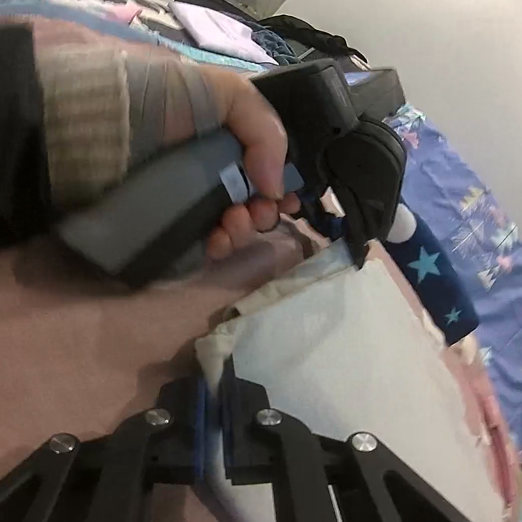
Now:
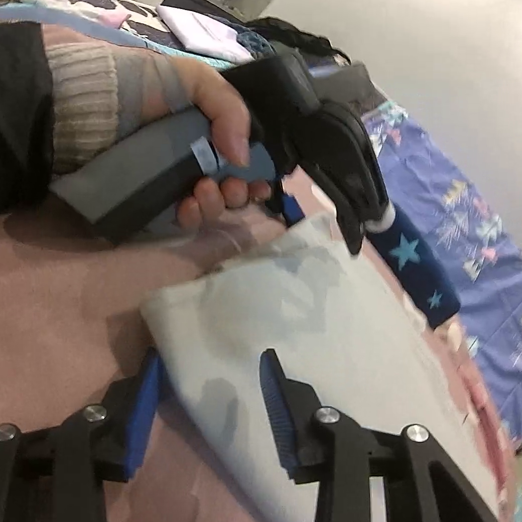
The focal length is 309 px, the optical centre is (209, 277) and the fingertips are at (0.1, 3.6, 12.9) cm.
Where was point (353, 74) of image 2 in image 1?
[386, 83]
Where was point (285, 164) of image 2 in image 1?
[317, 185]
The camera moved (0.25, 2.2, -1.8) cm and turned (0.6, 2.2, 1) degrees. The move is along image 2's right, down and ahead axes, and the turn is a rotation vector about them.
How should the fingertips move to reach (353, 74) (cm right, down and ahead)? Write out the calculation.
Same point in image 1: (386, 83)
Lens distortion: too large to triangulate
Depth ≈ 14.9 cm
Right of the camera ≈ 9.1 cm
Down from the camera ≈ -12.9 cm
Offset = (right, down, depth) - fingertips = (9.1, -12.9, 14.9) - (0.1, 3.6, 12.9) = (9.0, -16.5, 2.0) cm
Would closing now pinch that exact spot? no
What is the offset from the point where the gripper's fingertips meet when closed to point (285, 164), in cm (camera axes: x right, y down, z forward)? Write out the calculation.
Same point in image 1: (317, 185)
Lens distortion: too large to triangulate
Depth ≈ 16.6 cm
Right of the camera ≈ 4.4 cm
Down from the camera ≈ -6.5 cm
Offset = (right, down, depth) - fingertips = (4.4, -6.5, 16.6) - (0.1, 3.6, 12.9) = (4.3, -10.1, 3.7) cm
Would closing now pinch that exact spot? no
